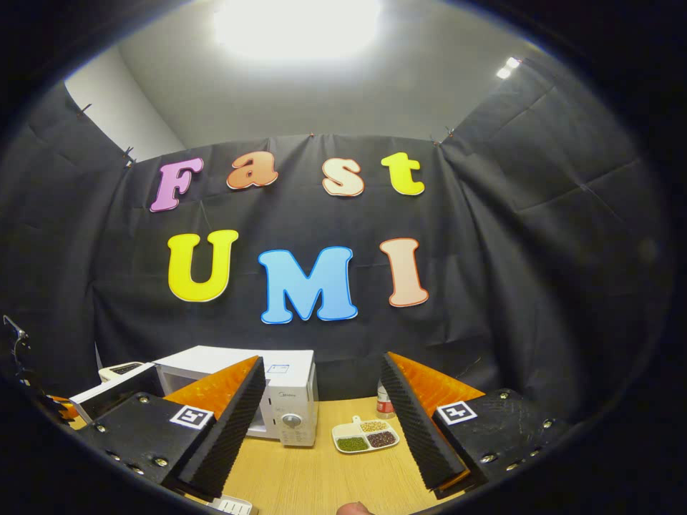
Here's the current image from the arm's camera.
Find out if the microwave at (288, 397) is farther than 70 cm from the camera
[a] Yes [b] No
[b] No
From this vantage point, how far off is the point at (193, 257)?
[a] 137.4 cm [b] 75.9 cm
[b] 75.9 cm
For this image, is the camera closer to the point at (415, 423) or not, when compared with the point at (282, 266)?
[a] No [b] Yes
[b] Yes
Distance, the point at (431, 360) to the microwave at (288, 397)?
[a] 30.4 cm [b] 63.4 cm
[b] 63.4 cm
